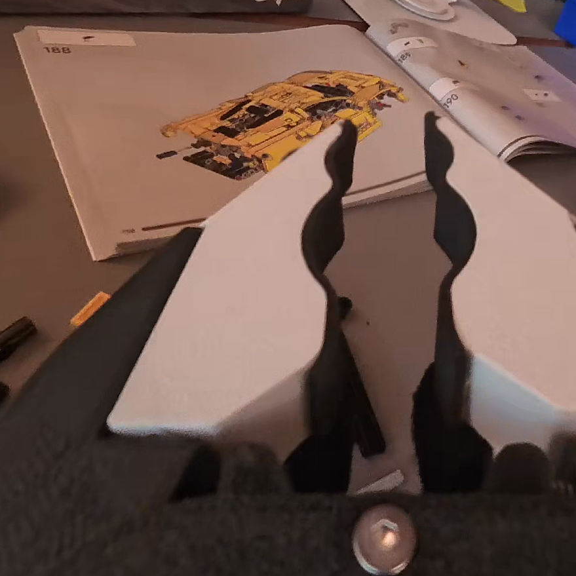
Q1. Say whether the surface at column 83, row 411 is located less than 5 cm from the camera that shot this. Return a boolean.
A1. False

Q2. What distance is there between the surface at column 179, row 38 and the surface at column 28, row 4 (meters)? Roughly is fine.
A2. 0.09 m.

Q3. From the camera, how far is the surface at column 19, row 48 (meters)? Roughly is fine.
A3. 0.33 m.

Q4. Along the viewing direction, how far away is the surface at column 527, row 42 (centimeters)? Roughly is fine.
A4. 58 cm.

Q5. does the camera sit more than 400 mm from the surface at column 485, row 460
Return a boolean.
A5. False

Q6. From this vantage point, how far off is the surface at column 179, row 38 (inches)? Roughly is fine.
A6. 15 in.

